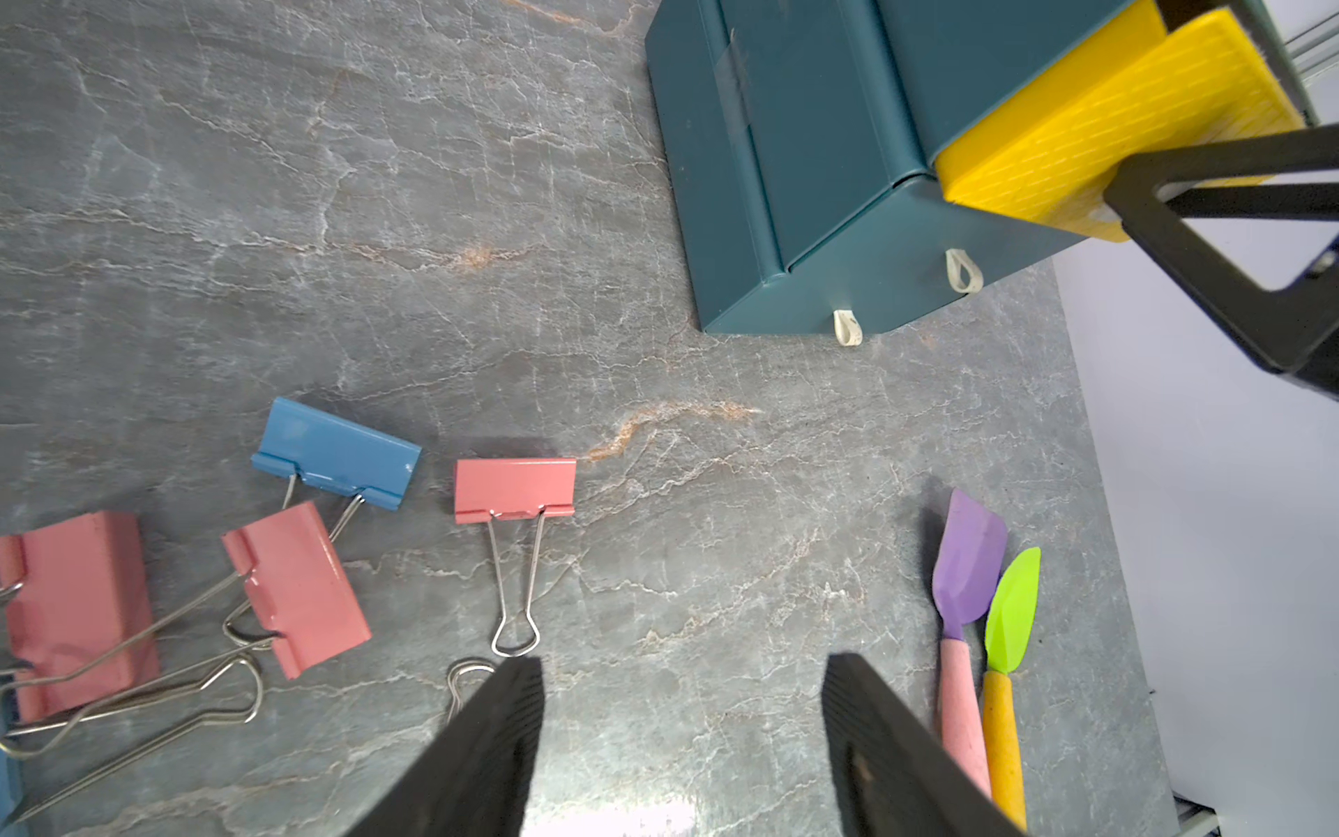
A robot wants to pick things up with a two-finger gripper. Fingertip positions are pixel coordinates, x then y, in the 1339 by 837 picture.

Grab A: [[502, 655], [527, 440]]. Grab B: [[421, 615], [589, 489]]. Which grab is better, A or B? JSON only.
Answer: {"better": "A", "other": "slips"}

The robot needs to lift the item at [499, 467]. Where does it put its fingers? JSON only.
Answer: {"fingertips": [[421, 513], [591, 504]]}

